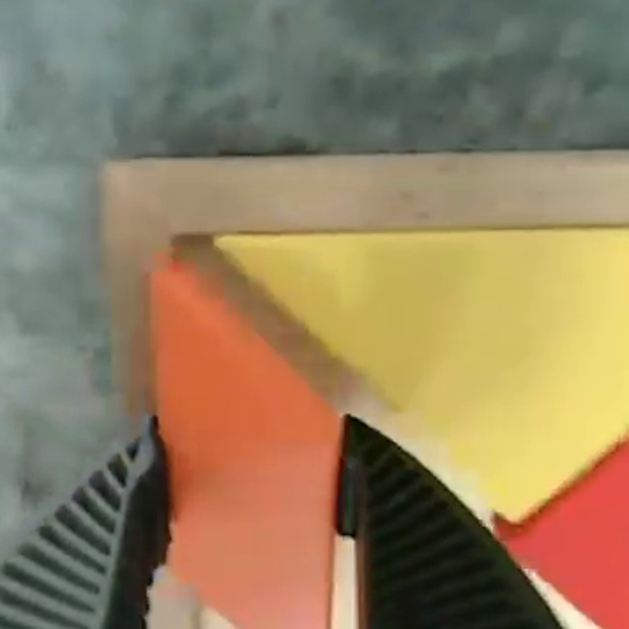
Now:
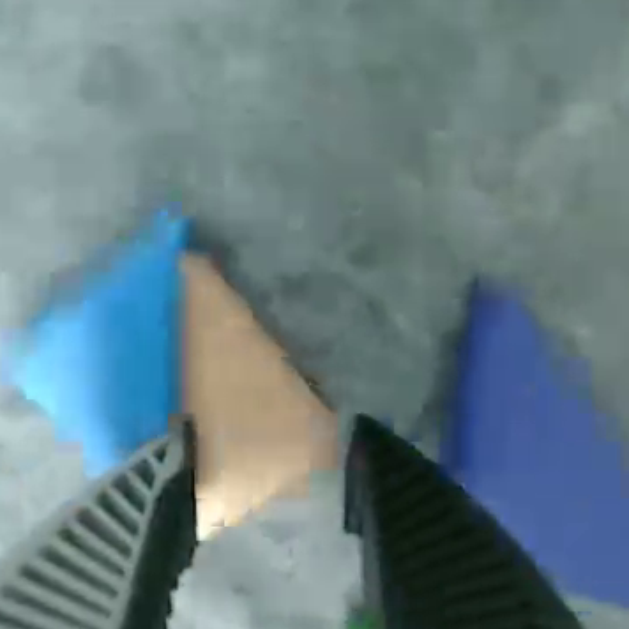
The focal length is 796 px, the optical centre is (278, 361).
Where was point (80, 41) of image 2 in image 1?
out of view
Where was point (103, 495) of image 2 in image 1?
on the gripper
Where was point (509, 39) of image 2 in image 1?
out of view
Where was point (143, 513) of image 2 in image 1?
on the gripper
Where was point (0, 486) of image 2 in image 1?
out of view
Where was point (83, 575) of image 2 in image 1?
on the gripper
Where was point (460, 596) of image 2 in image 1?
on the gripper
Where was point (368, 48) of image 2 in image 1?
out of view
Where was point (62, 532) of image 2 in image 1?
on the gripper
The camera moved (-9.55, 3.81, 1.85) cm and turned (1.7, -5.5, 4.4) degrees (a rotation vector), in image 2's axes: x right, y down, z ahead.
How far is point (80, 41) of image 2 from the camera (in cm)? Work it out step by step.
Match in image 1: out of view, so can't triangulate
Estimated depth ≈ 10.5 cm
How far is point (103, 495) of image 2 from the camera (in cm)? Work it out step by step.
Match in image 1: it moves with the camera, so can't triangulate
Estimated depth ≈ 10.5 cm
